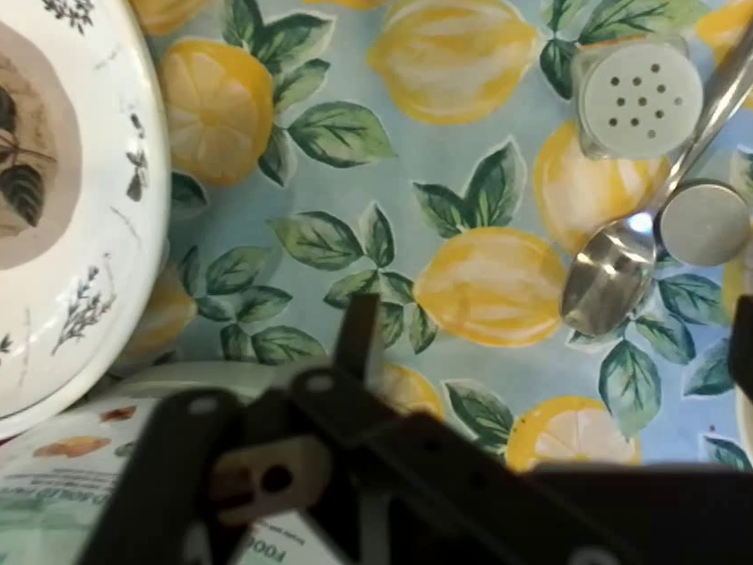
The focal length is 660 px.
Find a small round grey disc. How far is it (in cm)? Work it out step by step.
Pixel: (705, 223)
Edges: (677, 260), (733, 190)
Span in pixels = √((733 - 677)² + (260 - 190)²) = 90 px
True span ≈ 4.2 cm
Distance from the camera = focal length × true span / span in pixels = 660 × 4.2 / 90 = 30.8 cm
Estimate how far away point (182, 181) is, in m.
0.368
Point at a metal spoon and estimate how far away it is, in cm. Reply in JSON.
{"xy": [744, 68], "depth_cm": 30.6}
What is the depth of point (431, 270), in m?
0.359
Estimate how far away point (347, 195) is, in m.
0.357
